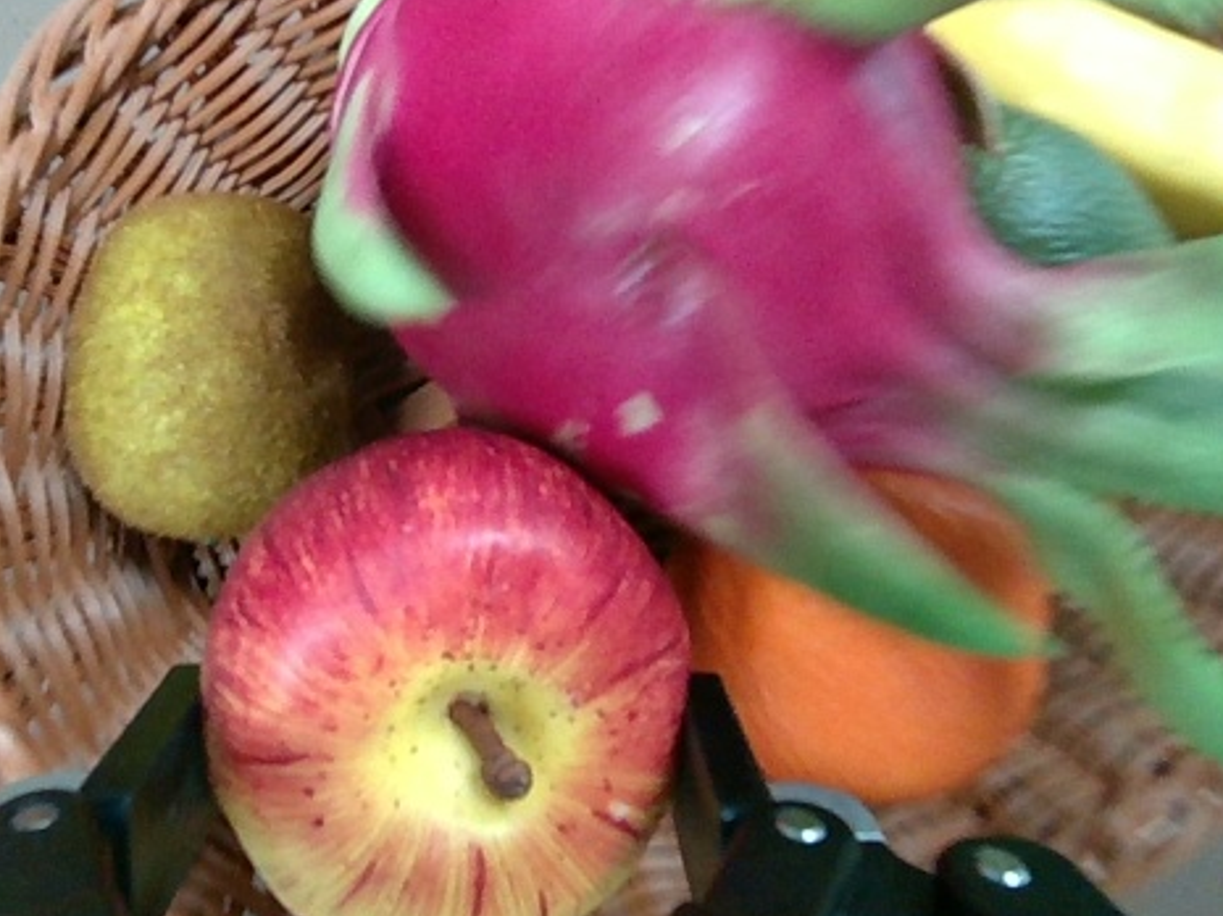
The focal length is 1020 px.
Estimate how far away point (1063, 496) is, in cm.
12.1
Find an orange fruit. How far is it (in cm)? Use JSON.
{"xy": [850, 704], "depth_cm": 17.0}
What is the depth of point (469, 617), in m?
0.13
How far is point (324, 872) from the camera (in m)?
0.13
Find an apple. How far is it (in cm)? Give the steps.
Position in the image: (445, 646)
Opposite edges: (206, 657), (675, 737)
Size in pixels = sqrt((675 - 206)**2 + (737 - 657)**2) = 476 px
Real size ~ 6.3 cm
Depth = focal length * real size / size in pixels = 1020 * 6.3 / 476 = 13.5 cm
